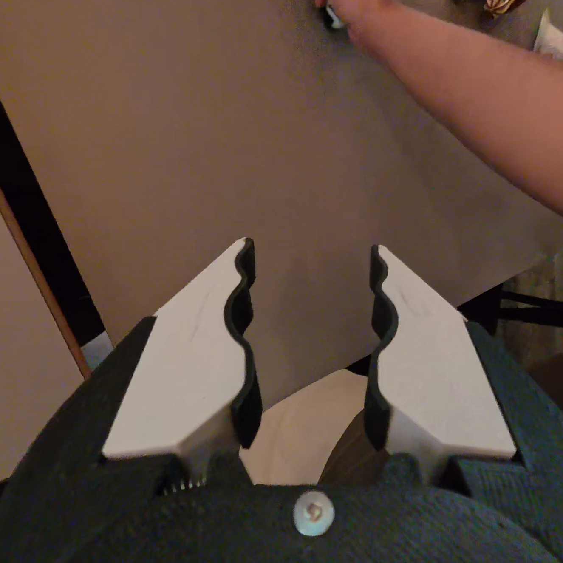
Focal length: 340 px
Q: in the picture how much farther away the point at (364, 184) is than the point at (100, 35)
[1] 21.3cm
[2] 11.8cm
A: [2]
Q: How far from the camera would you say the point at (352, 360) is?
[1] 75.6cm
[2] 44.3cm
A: [2]
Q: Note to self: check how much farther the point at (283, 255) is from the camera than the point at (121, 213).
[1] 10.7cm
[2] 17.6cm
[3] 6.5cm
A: [3]
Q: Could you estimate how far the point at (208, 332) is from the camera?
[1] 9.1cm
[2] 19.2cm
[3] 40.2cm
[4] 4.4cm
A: [1]
